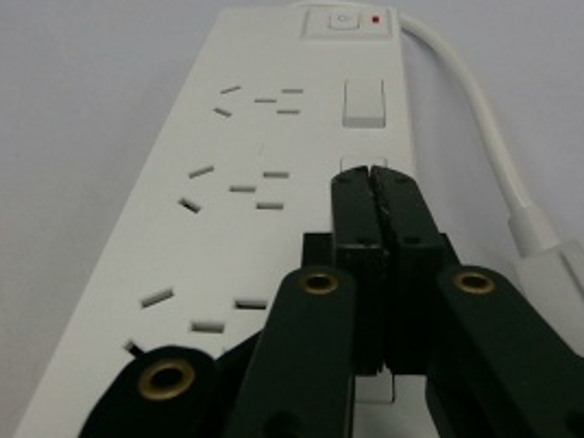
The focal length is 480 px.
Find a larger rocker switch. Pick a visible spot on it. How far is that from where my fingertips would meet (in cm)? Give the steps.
Where the fingertips would meet: at (365, 203), depth ~ 11.2 cm
Larger rocker switch: at (362, 103), depth ~ 16.5 cm
Forward = object depth - fingertip depth = 16.5 - 11.2 = 5.3 cm
Right of the fingertips ~ 0.3 cm
Down from the fingertips ~ -3.2 cm
Distance = sqrt(forward**2 + right**2 + down**2) = sqrt(5.3**2 + 0.3**2 + (-3.2)**2) = 6.2 cm
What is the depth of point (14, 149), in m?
0.194
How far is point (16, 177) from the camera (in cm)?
18.2
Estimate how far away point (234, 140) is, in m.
0.155
